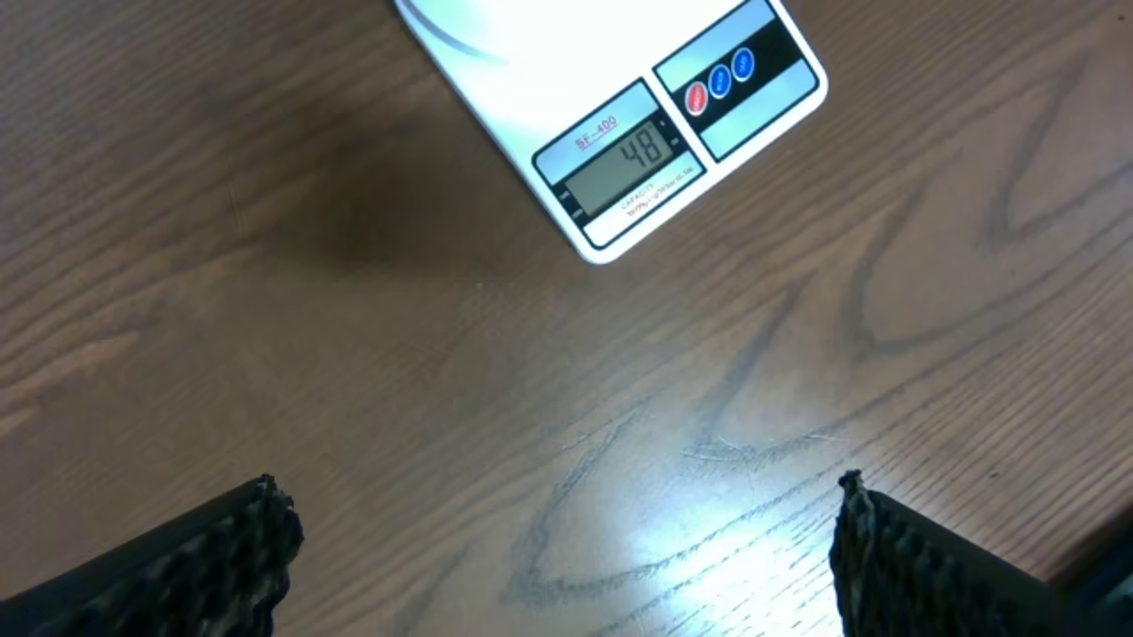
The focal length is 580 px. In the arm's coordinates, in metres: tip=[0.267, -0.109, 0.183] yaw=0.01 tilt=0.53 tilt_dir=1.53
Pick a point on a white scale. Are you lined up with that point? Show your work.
White scale: pixel (631, 94)
Where the gripper would land: (553, 417)
Offset right in the image ≈ 0.035 m
Offset up in the image ≈ 0.154 m
Image right, in the arm's axes = (cos(yaw), sin(yaw)) = (cos(0.01), sin(0.01)) = (1.000, 0.010)
Image up, in the arm's axes = (-sin(yaw), cos(yaw)) = (-0.010, 1.000)
Move = offset right × image right + offset up × image up = 0.035 × (1.000, 0.010) + 0.154 × (-0.010, 1.000) = (0.033, 0.154) m
Target = tip + move = (0.267, -0.109) + (0.033, 0.154) = (0.300, 0.045) m
Distance to move = √(0.033² + 0.154²) = 0.157 m
Lined up (within 0.02 m)? 0.157 ≥ 0.02, so no
